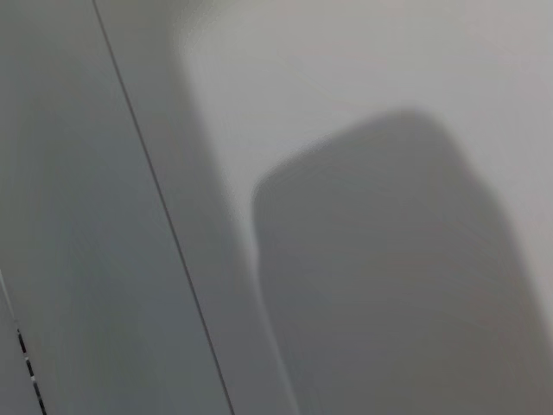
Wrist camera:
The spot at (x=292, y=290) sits 42.5 centimeters from the camera.
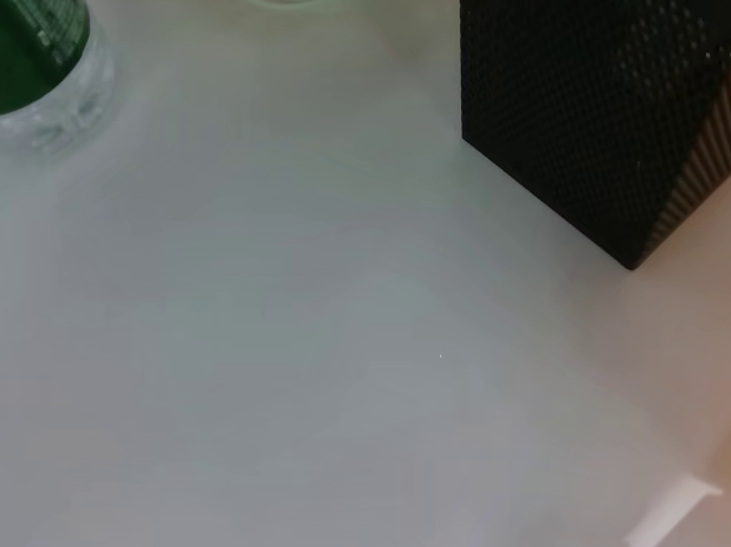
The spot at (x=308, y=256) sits 23.7 centimeters from the camera.
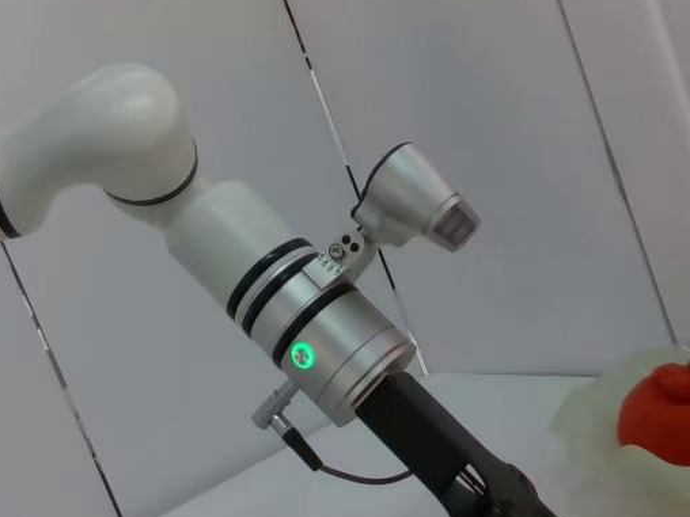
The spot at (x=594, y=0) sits 65.6 centimeters from the camera.
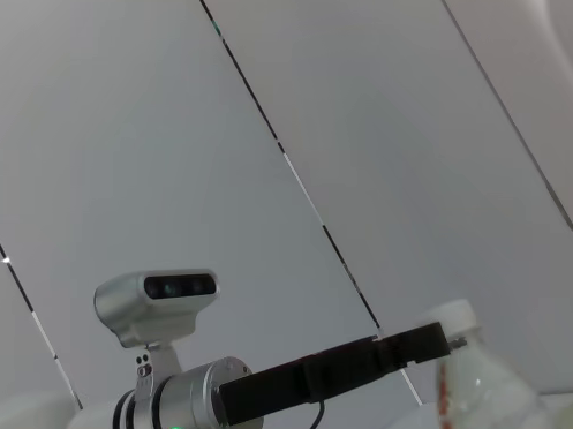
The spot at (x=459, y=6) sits 66.9 centimeters from the camera.
